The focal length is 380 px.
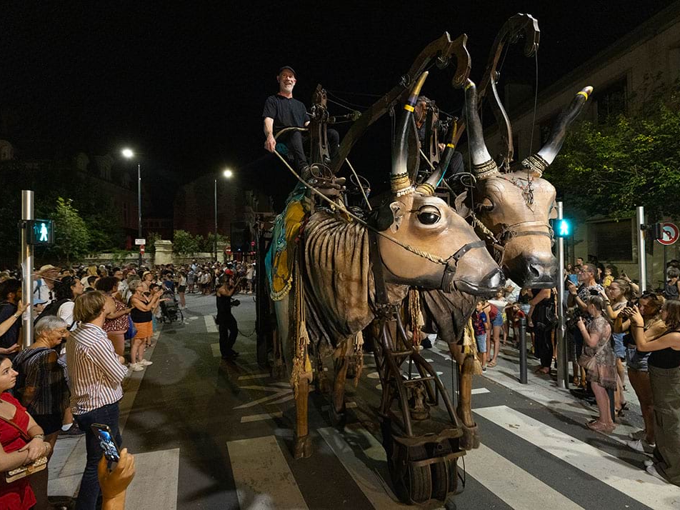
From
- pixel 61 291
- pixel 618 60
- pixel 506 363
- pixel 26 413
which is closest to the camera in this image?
pixel 26 413

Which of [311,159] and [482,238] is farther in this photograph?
[311,159]

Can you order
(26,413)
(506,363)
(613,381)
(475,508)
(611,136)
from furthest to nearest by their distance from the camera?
(611,136)
(506,363)
(613,381)
(475,508)
(26,413)

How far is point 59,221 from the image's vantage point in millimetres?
28703

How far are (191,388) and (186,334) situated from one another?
5.23m

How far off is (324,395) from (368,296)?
3.58m

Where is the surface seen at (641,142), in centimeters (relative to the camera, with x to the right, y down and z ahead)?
(1125, -420, 1405)

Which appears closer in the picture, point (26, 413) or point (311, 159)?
point (26, 413)

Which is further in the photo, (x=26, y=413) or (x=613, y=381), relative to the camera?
(x=613, y=381)

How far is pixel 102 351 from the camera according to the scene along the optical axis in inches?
133

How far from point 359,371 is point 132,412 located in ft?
11.4

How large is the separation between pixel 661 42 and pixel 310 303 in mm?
21976

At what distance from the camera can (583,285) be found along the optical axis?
7432 millimetres

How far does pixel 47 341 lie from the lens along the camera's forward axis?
13.3 ft

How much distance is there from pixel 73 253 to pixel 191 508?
3164 centimetres

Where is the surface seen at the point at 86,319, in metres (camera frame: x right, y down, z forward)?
(-2.34, 0.60, 3.62)

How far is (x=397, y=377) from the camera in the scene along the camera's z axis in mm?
3509

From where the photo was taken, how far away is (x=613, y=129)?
15408 mm

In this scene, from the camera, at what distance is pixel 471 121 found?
401 cm

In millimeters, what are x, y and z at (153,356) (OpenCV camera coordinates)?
(-4456, 2426, 9350)

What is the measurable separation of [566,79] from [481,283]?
24419 mm

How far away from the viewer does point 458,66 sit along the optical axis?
3666 mm

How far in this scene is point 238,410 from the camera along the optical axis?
19.2 feet
